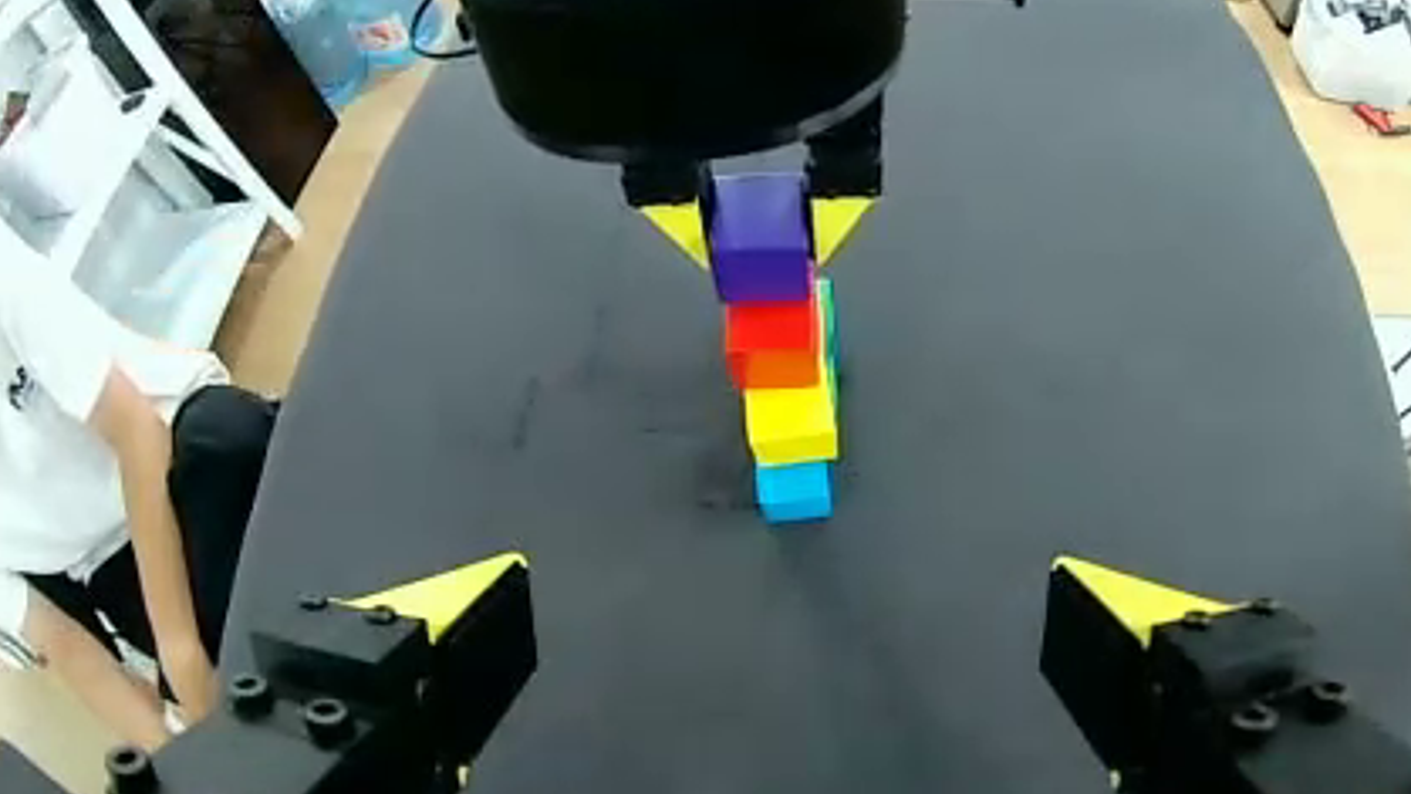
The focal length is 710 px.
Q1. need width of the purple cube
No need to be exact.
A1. 3 cm

